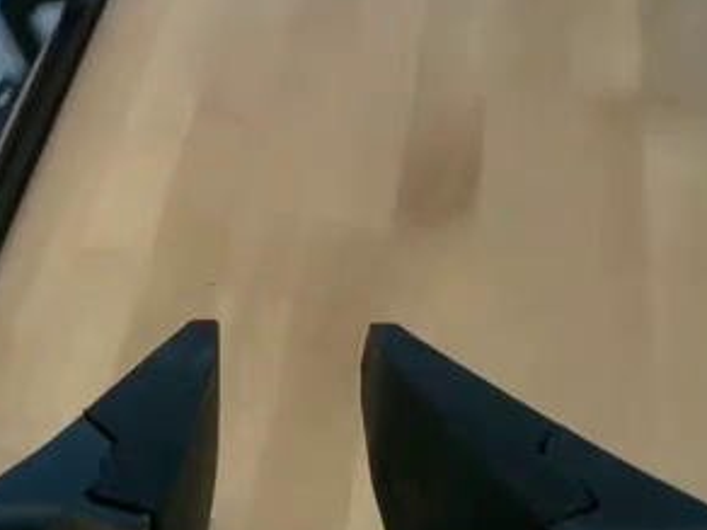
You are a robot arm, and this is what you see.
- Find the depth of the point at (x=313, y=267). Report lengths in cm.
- 46.8 cm
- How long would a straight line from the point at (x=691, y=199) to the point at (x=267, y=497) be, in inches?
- 11.6 in
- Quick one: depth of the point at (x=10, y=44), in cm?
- 57.5 cm
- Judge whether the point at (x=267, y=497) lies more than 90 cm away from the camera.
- No
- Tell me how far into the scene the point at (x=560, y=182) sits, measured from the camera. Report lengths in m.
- 0.493 m
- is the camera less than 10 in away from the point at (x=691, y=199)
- No
